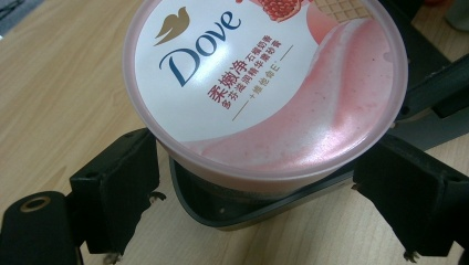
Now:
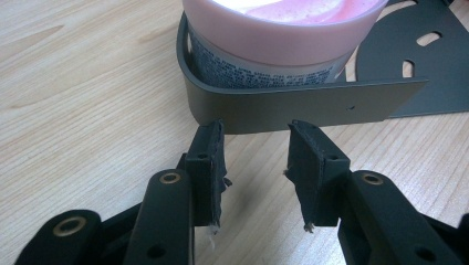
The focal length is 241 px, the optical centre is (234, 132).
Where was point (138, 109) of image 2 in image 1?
[161, 235]
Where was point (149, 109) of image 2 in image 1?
[171, 232]
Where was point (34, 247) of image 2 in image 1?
on the gripper
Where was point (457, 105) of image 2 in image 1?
[444, 131]
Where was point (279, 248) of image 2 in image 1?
out of view
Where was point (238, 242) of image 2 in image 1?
out of view
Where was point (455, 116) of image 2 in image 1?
[445, 143]
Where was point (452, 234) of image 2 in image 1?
on the gripper
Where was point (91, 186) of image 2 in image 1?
out of view
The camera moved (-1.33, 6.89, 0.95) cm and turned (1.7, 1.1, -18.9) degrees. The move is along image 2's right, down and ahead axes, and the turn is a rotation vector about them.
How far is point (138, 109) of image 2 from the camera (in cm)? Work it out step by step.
Match in image 1: (161, 235)
Lens distortion: small
Without the rotation = (161, 235) rotated by (-1.7, -1.1, 18.9) degrees = (124, 214)
Disparity in y = 214 − 109 = 105 px
Pixels from centre = 214 − 132 = 82 px
Depth = (focal length × move down − pixels from centre × move ahead) ÷ disparity = (241 × 6.89 − 82 × 0.95) ÷ 105 = (1660.49 − 77.9) ÷ 105 = 1582.59 ÷ 105 = 15.1 cm
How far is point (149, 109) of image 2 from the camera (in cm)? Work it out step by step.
Match in image 1: (171, 232)
Lens distortion: small
Without the rotation = (171, 232) rotated by (-1.7, -1.1, 18.9) degrees = (135, 214)
Disparity in y = 214 − 109 = 105 px
Pixels from centre = 214 − 132 = 82 px
Depth = (focal length × move down − pixels from centre × move ahead) ÷ disparity = (241 × 6.89 − 82 × 0.95) ÷ 105 = (1660.49 − 77.9) ÷ 105 = 1582.59 ÷ 105 = 15.1 cm
